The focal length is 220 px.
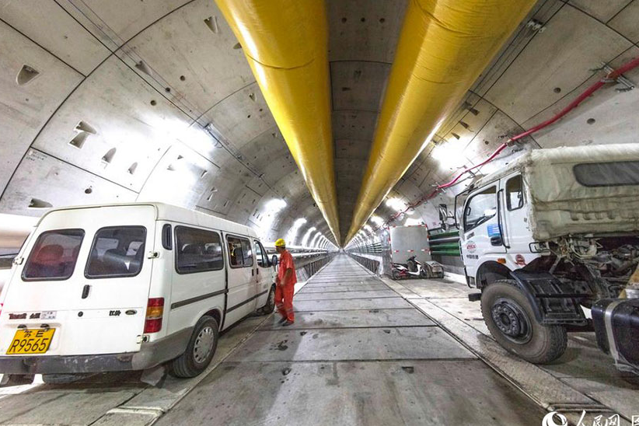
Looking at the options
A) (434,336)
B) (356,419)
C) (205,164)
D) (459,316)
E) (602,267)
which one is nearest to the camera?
(356,419)

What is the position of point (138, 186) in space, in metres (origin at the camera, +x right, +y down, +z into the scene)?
(-3.69, -0.53, 4.65)

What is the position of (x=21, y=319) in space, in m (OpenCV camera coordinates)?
(-2.74, 0.98, 2.13)

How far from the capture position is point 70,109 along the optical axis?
329cm

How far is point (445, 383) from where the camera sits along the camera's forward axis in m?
2.12

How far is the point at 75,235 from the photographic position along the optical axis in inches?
93.1

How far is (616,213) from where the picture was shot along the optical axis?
2176 millimetres

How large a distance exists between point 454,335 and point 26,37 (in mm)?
6684

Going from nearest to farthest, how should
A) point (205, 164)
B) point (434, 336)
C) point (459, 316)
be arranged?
point (434, 336) → point (459, 316) → point (205, 164)

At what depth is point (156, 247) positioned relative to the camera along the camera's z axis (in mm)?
2193

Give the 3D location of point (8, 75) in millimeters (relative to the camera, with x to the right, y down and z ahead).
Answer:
(-3643, -1609, 2749)

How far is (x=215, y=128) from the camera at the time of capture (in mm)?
4888

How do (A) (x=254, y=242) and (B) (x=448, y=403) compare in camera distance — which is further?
(A) (x=254, y=242)

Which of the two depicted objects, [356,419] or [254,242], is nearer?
[356,419]

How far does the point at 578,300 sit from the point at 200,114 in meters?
6.34

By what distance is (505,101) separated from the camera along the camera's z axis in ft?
12.8

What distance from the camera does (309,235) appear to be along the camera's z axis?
847 inches

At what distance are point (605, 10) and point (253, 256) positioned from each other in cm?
617

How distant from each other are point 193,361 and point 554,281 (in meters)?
4.20

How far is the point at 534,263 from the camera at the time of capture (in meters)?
2.54

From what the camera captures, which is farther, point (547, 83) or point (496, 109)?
point (496, 109)

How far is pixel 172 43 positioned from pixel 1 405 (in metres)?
4.60

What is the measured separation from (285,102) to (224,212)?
528 cm
